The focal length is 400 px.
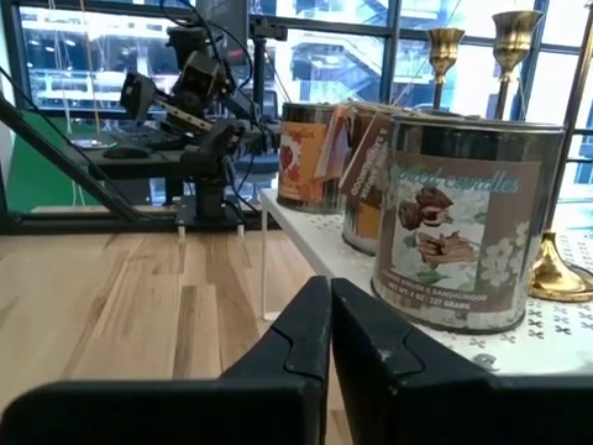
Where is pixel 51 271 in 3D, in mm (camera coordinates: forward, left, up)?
(559, 346, -69)

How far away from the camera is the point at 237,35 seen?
1.226 metres

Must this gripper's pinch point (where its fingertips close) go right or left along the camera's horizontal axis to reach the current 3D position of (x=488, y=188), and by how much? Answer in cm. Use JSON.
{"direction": "right", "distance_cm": 6.4}

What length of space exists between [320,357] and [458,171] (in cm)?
11.8

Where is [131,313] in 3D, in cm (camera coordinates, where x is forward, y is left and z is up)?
(46.6, 19.4, -10.6)

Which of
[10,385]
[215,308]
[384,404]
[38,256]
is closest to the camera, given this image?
[384,404]

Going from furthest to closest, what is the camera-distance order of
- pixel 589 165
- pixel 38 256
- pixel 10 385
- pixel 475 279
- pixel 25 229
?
pixel 589 165 → pixel 25 229 → pixel 38 256 → pixel 10 385 → pixel 475 279

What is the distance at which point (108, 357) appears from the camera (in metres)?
0.387

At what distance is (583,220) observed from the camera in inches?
156.06

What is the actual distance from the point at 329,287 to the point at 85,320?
438 millimetres

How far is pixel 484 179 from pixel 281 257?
0.508 metres

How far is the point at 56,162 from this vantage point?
66.3cm

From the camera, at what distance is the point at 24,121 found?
0.641 metres

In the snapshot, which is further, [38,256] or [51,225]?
[51,225]

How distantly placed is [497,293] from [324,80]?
3.785 m

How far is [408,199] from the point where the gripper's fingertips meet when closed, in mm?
79

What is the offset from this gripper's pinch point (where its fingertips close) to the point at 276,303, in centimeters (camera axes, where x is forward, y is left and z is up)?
(39.7, 3.7, -8.4)

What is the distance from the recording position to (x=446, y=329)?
0.174 m

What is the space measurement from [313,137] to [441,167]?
187 millimetres

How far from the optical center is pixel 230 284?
0.548 metres

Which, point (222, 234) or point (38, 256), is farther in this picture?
point (222, 234)

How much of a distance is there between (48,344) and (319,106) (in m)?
0.356

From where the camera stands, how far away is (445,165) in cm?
15.8

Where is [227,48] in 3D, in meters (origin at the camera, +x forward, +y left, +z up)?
(1.283, 0.222, 0.560)

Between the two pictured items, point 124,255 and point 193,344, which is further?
point 124,255

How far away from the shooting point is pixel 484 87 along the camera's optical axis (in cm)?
414.0

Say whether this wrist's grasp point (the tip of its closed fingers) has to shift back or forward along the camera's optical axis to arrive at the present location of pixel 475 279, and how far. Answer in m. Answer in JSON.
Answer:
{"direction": "forward", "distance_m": 0.056}
